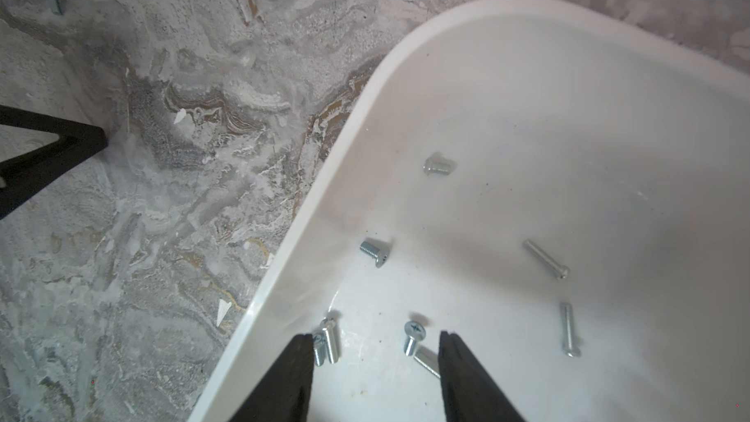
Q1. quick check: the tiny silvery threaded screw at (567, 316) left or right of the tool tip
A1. right

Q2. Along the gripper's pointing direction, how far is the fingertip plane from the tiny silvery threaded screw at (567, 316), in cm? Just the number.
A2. 3.6

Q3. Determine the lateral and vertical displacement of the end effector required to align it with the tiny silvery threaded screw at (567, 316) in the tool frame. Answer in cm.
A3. right by 9.5 and down by 2.7

